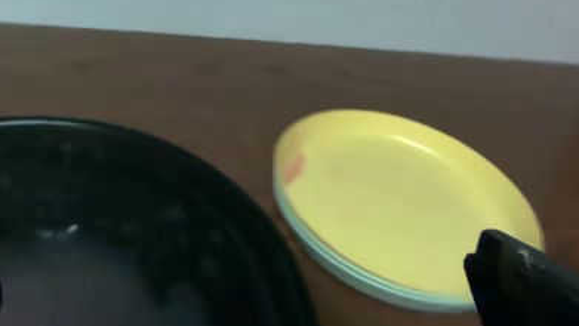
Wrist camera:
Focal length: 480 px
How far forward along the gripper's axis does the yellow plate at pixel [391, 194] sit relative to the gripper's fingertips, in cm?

Approximately 23.2 centimeters

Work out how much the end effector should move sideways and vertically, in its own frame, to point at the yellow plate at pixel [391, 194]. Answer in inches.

5.0 inches right, then 5.6 inches down

